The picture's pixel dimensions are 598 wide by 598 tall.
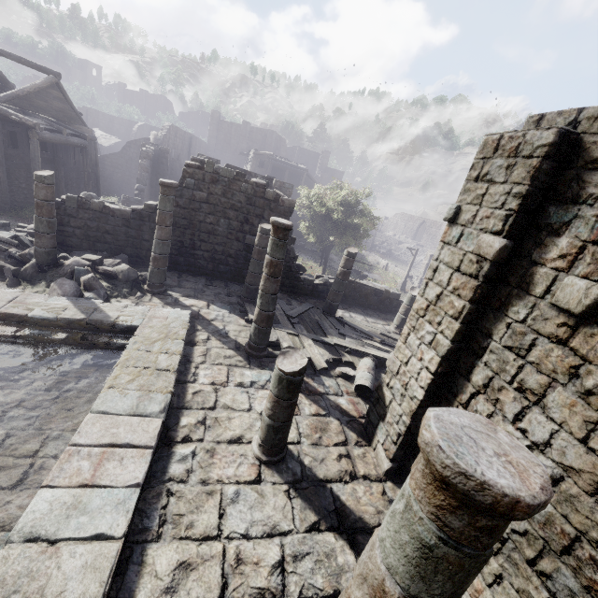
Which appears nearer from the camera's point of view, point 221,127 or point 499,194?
point 499,194

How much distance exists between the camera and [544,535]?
11.8 feet

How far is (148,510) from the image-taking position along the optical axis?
4.39 m

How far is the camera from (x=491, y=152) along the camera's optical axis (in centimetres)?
475

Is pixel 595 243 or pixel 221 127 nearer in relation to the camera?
pixel 595 243

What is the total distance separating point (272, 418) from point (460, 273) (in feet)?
13.5

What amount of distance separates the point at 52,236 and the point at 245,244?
6846mm

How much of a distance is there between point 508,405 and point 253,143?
53700 millimetres

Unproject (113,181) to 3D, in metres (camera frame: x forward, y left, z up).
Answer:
(32.53, 20.18, 12.76)

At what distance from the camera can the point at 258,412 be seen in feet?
22.4

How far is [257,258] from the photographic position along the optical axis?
37.0 feet

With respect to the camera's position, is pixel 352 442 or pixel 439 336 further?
pixel 352 442

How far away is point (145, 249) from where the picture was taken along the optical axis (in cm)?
1289

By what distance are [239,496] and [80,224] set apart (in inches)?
481

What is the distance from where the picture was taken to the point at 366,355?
1027 centimetres

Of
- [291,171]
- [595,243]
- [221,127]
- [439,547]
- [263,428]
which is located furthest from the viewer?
[221,127]

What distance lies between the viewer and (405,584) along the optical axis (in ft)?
5.49

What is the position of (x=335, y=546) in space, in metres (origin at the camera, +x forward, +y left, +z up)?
(4.70, -0.58, -3.89)

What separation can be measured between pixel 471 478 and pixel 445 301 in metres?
4.33

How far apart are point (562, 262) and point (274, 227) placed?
5.69 metres

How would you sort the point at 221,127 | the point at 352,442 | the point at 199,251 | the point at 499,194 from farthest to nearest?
the point at 221,127, the point at 199,251, the point at 352,442, the point at 499,194

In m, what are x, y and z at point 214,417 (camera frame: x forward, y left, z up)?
(6.33, 1.79, -2.50)

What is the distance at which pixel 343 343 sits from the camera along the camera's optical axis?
413 inches
